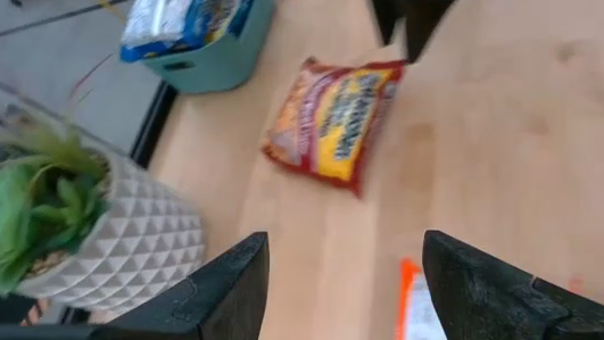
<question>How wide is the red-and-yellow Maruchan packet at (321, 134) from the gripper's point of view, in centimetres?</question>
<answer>Something like 9.4cm.</answer>
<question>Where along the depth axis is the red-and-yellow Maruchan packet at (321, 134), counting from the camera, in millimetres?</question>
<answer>Close to 339mm.</answer>
